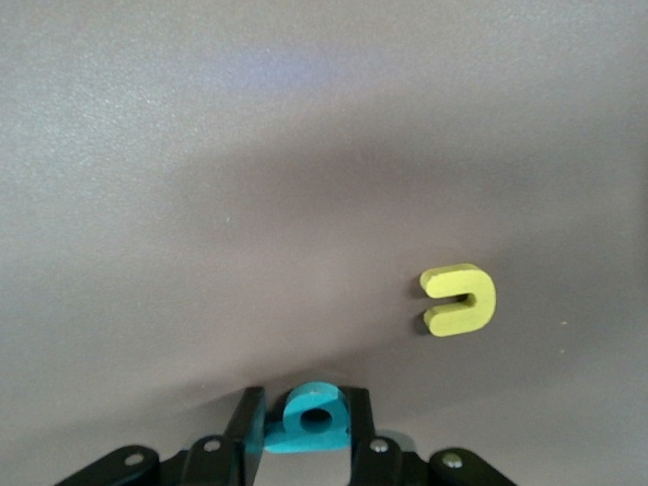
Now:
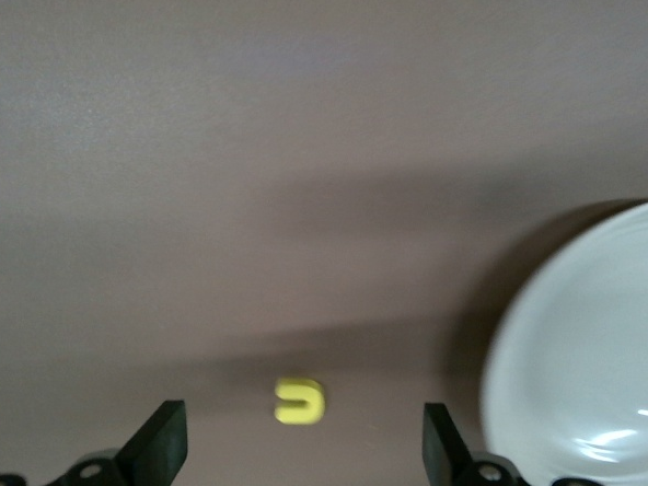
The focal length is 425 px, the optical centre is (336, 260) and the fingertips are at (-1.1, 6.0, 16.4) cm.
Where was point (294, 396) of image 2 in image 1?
[451, 290]
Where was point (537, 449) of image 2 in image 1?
out of view
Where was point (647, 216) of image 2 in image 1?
out of view
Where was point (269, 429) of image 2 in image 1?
[427, 354]
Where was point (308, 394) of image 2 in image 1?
[470, 283]
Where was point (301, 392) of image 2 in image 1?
[460, 281]
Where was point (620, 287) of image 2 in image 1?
out of view
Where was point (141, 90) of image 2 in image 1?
out of view
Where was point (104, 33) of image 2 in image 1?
out of view
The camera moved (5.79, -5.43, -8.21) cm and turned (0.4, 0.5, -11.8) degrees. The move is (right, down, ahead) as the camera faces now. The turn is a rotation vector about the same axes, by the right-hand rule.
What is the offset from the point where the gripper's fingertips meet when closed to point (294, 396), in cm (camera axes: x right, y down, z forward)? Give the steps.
Same point in image 1: (451, 290)
Lens distortion: small
Corrected for the turn = (451, 290) rotated by (-0.4, -0.5, 11.8) degrees = (438, 315)
Shift in x = 438 − 294 = 144 px
Pixels from centre = 438 − 336 = 102 px
Depth = (focal length × move right − pixels from centre × move ahead) / shift = (425 × 5.79 − 102 × (-8.21)) / 144 = (2460.75 − (-837.42)) / 144 = 3298.17 / 144 = 22.9 cm
Right of the camera = (x − centre x) × depth / focal length = (294 − 336) × 22.9 / 425 = -2.3 cm
Down from the camera = (y − centre y) × depth / focal length = (396 − 260) × 22.9 / 425 = 7.3 cm
Offset = (right, down, depth) − fingertips = (-2.3, 7.3, 22.9) − (-1.1, 6.0, 16.4) = (-1.2, 1.3, 6.5) cm
Would the fingertips close on that exact spot? no
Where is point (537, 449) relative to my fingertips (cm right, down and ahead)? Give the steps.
Same point in image 1: out of view, so can't triangulate
Depth ≈ 23.8 cm
Right of the camera ≈ 11.4 cm
Down from the camera ≈ 10.7 cm
Offset = (right, down, depth) − fingertips = (11.4, 10.7, 23.8) − (-1.1, 6.0, 16.4) = (12.5, 4.7, 7.4) cm
Would the fingertips close on that exact spot? no
